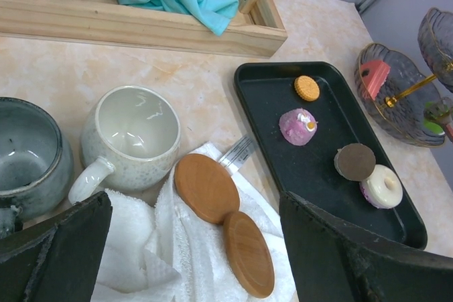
If the robot pushed the pink sweet sideways toward the white mug at pixel (131, 130), would it push to the right or left, as seen by the camera?
Answer:
Left.
Sweeping across the image from its left edge, which of the white mug at pixel (131, 130) or the grey mug at pixel (3, 153) would the gripper draw level with first?
Answer:
The grey mug.
If someone subtracted the length of the pink sweet from the length of the grey mug at pixel (3, 153) and got a positive number, did they make an error?
Answer:
No.
After setting the jaws for the pink sweet and then reaching for the white mug at pixel (131, 130), is the jaw gap too narrow or too wide?
Answer:
Too narrow.
Which half of a mirrored copy of this photo contains the grey mug at pixel (3, 153), right or left?
Answer:
Right.
In a right-to-left scan of the image, is the pink sweet met after or before the midpoint?
Answer:
Before.
